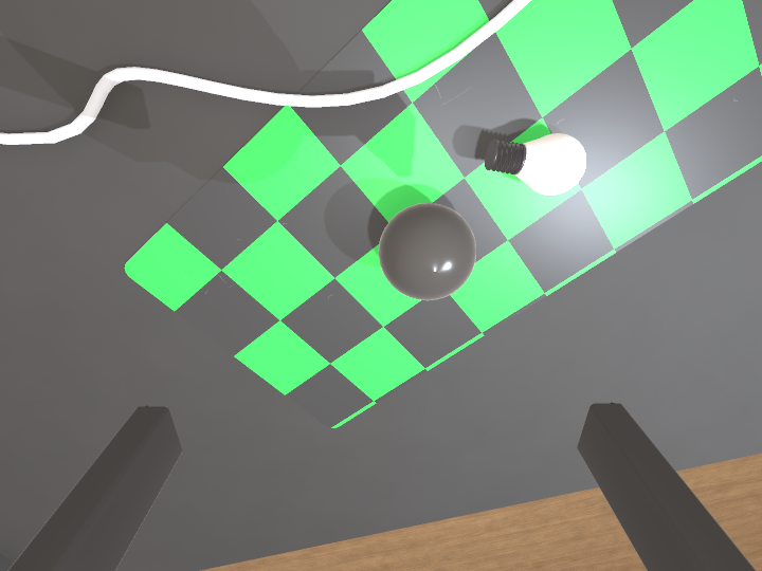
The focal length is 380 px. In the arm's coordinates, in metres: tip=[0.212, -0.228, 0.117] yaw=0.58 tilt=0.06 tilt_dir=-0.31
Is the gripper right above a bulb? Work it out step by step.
Bulb: at (540, 162)
Going straight down, the gripper lands at: (368, 209)
Error right in the picture ≈ 0.091 m
Error up in the picture ≈ 0.033 m
Picture right, in the arm's axes = (cos(yaw), sin(yaw)) = (cos(0.58), sin(0.58)) = (0.836, 0.548)
Picture up, in the arm's axes = (-sin(yaw), cos(yaw)) = (-0.548, 0.836)
Move = error right × picture right + error up × picture up = 0.091 × (0.836, 0.548) + 0.033 × (-0.548, 0.836) = (0.058, 0.077) m
New position = tip + move = (0.212, -0.228) + (0.058, 0.077) = (0.270, -0.151) m
Distance to move = √(0.058² + 0.077²) = 0.096 m
Lined up (within 0.02 m)? 0.096 ≥ 0.02, so no
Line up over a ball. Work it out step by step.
Ball: at (427, 252)
Going straight down, the gripper lands at: (368, 209)
Error right in the picture ≈ 0.029 m
Error up in the picture ≈ -0.007 m
Picture right, in the arm's axes = (cos(yaw), sin(yaw)) = (cos(0.58), sin(0.58)) = (0.836, 0.548)
Picture up, in the arm's axes = (-sin(yaw), cos(yaw)) = (-0.548, 0.836)
Move = error right × picture right + error up × picture up = 0.029 × (0.836, 0.548) + (-0.007) × (-0.548, 0.836) = (0.028, 0.010) m
New position = tip + move = (0.212, -0.228) + (0.028, 0.010) = (0.240, -0.218) m
Distance to move = √(0.028² + 0.010²) = 0.030 m
Lined up before moving (within 0.02 m)? 0.030 ≥ 0.02, so no
